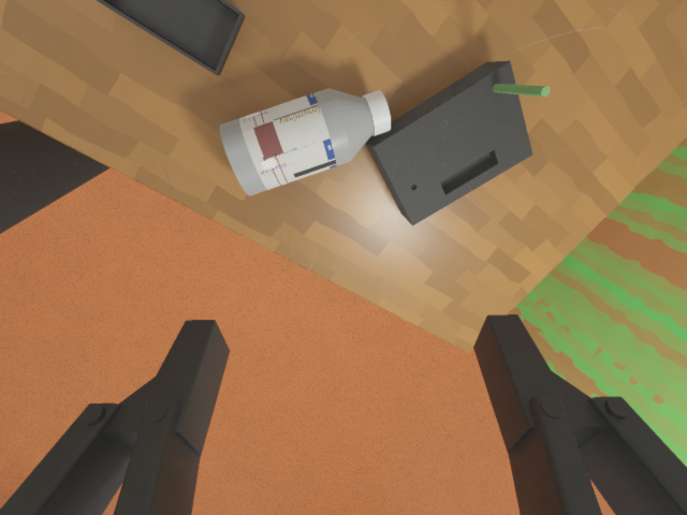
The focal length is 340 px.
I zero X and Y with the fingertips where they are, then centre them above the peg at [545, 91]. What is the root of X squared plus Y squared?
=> 165 mm.
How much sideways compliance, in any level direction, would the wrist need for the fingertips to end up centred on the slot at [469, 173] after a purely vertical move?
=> 144 mm.
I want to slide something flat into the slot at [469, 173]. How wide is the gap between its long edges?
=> 14 mm.
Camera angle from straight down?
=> 30°.
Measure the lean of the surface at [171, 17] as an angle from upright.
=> 90°.
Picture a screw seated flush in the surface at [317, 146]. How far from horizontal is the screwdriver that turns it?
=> 83°.
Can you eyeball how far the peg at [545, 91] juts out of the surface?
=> 55 mm.
